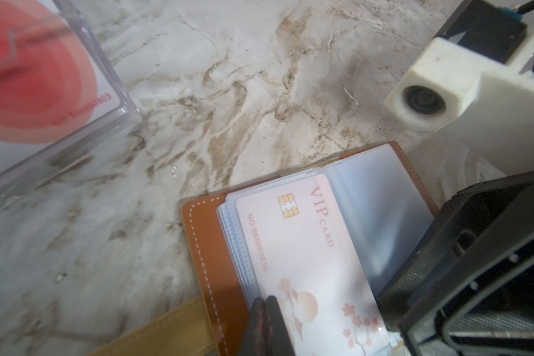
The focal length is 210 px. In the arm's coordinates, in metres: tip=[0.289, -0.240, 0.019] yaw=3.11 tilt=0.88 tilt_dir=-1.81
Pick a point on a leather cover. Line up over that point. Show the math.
Leather cover: at (217, 277)
Spot straight below the gripper: (257, 311)
Error right in the picture: about -0.020 m
Error up in the picture: about 0.014 m
Picture right, in the arm's axes = (cos(yaw), sin(yaw)) = (cos(3.11), sin(3.11)) = (-1.000, 0.032)
Picture up, in the arm's axes = (-sin(yaw), cos(yaw)) = (-0.032, -1.000)
Move = error right * picture right + error up * picture up = -0.020 * (-1.000, 0.032) + 0.014 * (-0.032, -1.000) = (0.020, -0.015) m
Goal = tip + move = (0.289, -0.240) + (0.020, -0.015) = (0.309, -0.255) m
Distance to move = sqrt(0.020^2 + (-0.015)^2) = 0.025 m
Lined up to begin with (within 0.02 m)? 0.025 >= 0.02, so no
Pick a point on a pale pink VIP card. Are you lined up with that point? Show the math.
Pale pink VIP card: at (305, 260)
Spot straight below the gripper: (257, 311)
Error right in the picture: about 0.021 m
Error up in the picture: about 0.022 m
Picture right, in the arm's axes = (cos(yaw), sin(yaw)) = (cos(3.11), sin(3.11)) = (-1.000, 0.032)
Picture up, in the arm's axes = (-sin(yaw), cos(yaw)) = (-0.032, -1.000)
Move = error right * picture right + error up * picture up = 0.021 * (-1.000, 0.032) + 0.022 * (-0.032, -1.000) = (-0.022, -0.021) m
Goal = tip + move = (0.289, -0.240) + (-0.022, -0.021) = (0.267, -0.261) m
Distance to move = sqrt((-0.022)^2 + (-0.021)^2) = 0.030 m
Lined up (within 0.02 m)? 0.030 >= 0.02, so no
